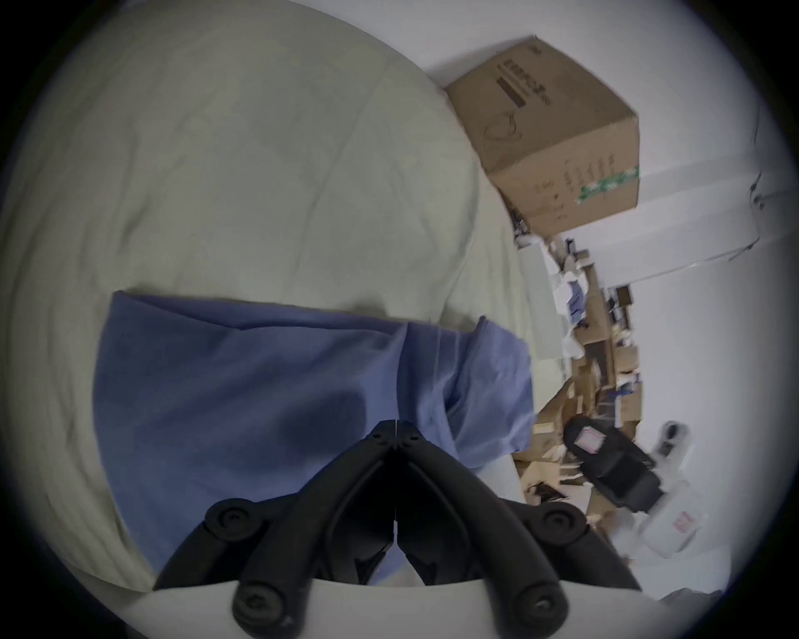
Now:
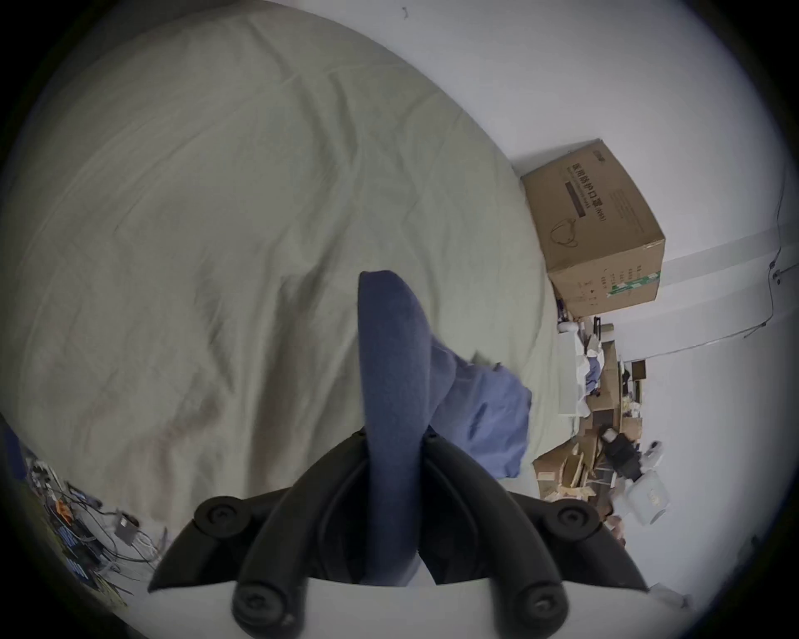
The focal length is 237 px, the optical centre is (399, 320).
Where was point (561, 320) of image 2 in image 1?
[519, 232]
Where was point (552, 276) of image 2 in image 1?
[496, 180]
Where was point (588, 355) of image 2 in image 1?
[567, 278]
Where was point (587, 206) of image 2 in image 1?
[527, 95]
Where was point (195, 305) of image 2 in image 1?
out of view
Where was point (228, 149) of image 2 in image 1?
out of view
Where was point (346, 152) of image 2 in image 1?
out of view
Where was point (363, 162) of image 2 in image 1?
out of view
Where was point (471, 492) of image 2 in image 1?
on the gripper
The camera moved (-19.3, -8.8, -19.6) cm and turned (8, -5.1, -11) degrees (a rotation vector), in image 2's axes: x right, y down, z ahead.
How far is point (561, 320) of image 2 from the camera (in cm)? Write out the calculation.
In image 1: (519, 232)
Lens distortion: too large to triangulate
Estimated depth ≈ 77.7 cm
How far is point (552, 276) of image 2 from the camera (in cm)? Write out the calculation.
In image 1: (496, 180)
Lens distortion: too large to triangulate
Estimated depth ≈ 77.1 cm
